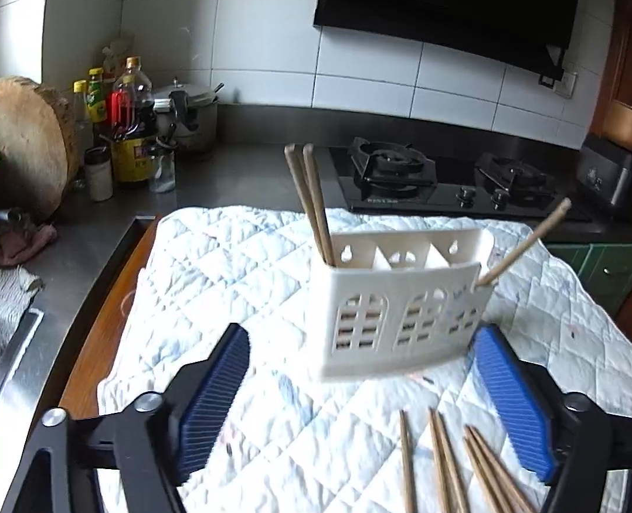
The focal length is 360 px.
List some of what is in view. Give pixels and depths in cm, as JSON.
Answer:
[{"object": "white caddy", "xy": [397, 307], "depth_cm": 31.1}, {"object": "counter", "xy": [242, 172], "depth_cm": 86.8}]

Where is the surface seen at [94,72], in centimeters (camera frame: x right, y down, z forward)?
(-53.9, -41.2, 65.3)

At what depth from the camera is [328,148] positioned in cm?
107.3

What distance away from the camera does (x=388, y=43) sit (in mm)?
960

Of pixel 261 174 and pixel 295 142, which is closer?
pixel 261 174

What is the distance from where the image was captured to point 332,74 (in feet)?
3.317

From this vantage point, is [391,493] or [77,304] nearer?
[391,493]

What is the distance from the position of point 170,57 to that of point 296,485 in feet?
3.690

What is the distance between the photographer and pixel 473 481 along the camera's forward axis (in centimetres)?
25.7

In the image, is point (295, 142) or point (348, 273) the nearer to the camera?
point (348, 273)

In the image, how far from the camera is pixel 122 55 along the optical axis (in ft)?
2.760

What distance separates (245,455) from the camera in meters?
0.279

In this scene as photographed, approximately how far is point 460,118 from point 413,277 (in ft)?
3.409

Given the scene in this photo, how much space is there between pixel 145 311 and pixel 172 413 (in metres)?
0.387

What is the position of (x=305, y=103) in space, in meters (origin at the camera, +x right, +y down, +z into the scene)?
(-0.043, -0.475, 1.057)

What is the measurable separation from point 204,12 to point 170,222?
0.718 metres

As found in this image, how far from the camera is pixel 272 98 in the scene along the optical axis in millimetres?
1038

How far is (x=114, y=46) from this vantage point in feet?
2.567
